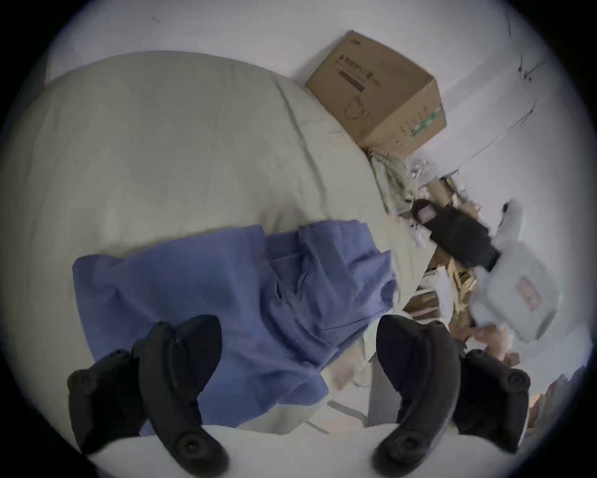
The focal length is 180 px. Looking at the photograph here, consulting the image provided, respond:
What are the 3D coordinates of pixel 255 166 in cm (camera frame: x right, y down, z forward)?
(-7.1, -12.0, 26.7)

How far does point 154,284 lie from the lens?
0.120 metres

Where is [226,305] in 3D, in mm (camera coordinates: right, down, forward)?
(-68, 61, 150)

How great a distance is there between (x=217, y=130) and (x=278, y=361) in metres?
0.356

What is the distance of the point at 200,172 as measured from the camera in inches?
8.04

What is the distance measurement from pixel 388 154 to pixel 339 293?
0.709 meters

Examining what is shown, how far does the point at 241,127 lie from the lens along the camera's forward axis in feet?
0.959

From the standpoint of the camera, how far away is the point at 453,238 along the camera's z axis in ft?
0.460

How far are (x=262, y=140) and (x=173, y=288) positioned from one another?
0.302 meters

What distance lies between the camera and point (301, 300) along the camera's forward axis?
19.8 centimetres

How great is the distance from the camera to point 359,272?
0.768ft

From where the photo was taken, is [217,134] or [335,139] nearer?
[217,134]

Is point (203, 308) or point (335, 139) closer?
point (203, 308)

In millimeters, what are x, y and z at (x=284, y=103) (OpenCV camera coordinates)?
(-47, -446, 468)

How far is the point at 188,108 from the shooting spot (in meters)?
0.237

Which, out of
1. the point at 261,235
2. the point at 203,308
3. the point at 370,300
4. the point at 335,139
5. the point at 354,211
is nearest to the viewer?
the point at 203,308

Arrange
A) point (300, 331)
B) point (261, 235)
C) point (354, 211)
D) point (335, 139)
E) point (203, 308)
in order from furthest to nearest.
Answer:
point (335, 139) → point (354, 211) → point (261, 235) → point (300, 331) → point (203, 308)

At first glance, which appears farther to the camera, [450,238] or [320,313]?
[320,313]

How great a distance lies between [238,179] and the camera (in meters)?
0.237

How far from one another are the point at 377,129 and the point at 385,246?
549 mm

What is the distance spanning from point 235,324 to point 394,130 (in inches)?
36.61

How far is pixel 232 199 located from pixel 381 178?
59.5cm

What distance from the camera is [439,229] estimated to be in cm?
15.7
